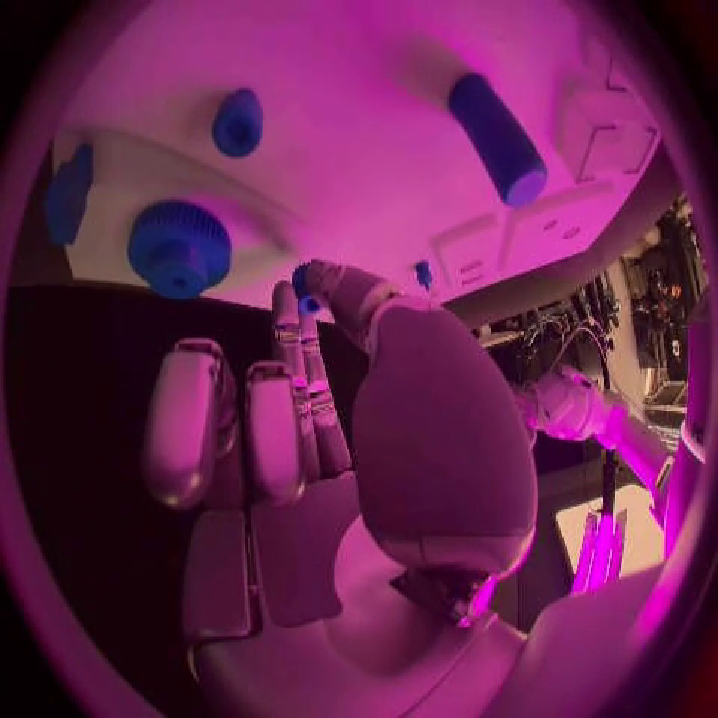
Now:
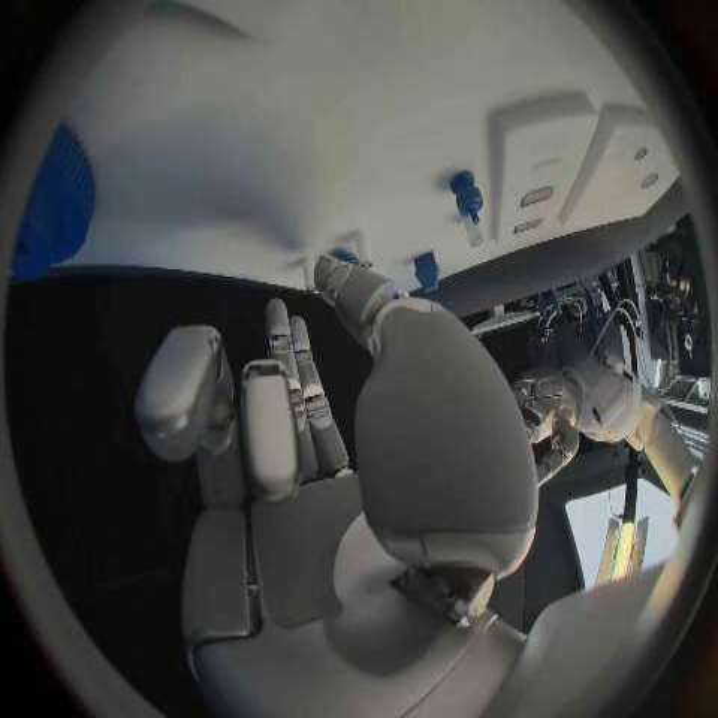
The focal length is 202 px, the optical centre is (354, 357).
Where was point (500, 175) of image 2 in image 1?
[443, 260]
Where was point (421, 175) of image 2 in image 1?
[396, 265]
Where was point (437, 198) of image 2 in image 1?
[407, 273]
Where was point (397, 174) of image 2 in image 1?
[383, 266]
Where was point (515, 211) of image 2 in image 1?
[458, 276]
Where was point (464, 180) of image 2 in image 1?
[421, 265]
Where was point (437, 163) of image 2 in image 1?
[405, 259]
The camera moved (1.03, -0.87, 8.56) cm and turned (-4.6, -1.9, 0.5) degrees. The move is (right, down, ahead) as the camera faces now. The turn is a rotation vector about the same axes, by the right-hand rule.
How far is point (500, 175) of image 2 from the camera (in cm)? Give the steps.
In image 1: (443, 260)
Lens distortion: too large to triangulate
Depth ~ 7.3 cm
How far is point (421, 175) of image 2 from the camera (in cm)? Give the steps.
In image 1: (396, 265)
Lens distortion: too large to triangulate
Depth ~ 8.2 cm
